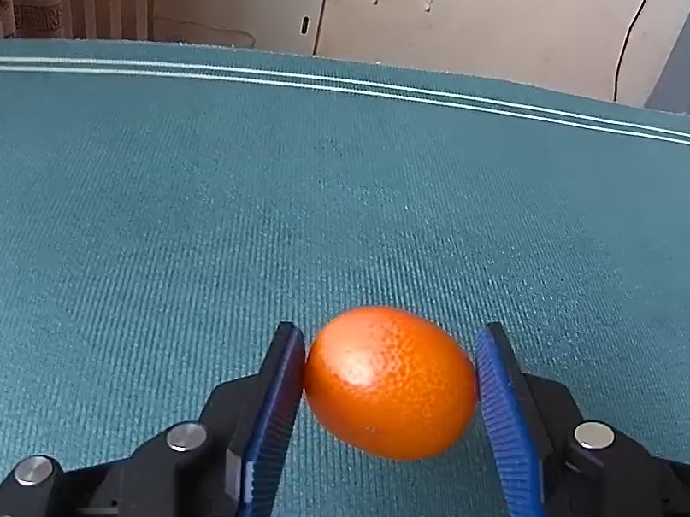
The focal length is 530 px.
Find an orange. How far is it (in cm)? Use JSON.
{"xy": [389, 380], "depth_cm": 11.3}
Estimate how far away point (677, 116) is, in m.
0.421
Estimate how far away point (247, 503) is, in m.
0.068
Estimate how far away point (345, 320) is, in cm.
12.5
